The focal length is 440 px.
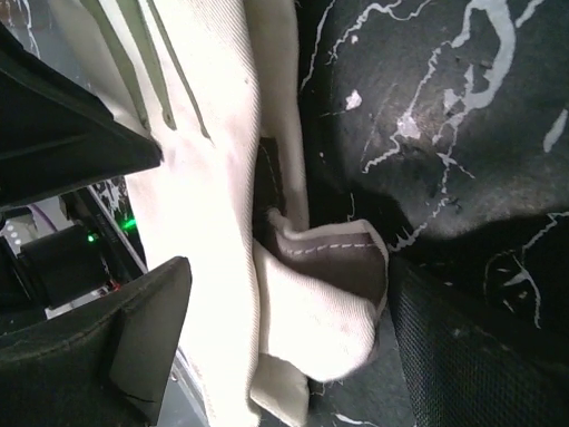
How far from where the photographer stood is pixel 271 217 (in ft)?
0.524

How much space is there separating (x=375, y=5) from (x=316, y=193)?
0.071 metres

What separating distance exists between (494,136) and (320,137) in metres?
0.062

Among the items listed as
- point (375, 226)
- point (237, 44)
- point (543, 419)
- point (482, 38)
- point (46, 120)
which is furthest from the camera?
point (46, 120)

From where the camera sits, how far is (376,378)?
0.597ft

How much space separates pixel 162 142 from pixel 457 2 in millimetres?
153

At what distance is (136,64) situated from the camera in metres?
0.200

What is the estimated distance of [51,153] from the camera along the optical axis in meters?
0.204

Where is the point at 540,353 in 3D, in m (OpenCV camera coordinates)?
(0.040, 0.022, 0.067)

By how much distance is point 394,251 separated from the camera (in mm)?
148

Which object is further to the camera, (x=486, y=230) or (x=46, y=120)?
(x=46, y=120)

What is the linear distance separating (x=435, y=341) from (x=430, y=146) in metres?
0.054

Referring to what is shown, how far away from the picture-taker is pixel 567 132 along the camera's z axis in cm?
9.5

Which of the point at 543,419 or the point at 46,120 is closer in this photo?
the point at 543,419

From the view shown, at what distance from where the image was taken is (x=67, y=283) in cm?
37.3

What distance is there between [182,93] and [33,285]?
271 mm

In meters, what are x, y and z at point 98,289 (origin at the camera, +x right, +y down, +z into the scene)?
(-0.175, 0.071, 0.415)

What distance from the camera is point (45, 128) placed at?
199 mm

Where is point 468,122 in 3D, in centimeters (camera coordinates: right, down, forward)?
(4.8, -2.4, 11.2)

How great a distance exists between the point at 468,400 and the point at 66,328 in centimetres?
7.8

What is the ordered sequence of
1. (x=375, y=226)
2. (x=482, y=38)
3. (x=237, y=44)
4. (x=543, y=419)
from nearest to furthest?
(x=543, y=419), (x=482, y=38), (x=237, y=44), (x=375, y=226)

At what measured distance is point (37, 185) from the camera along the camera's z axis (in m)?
0.205

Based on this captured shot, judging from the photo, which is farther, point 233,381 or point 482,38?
point 233,381
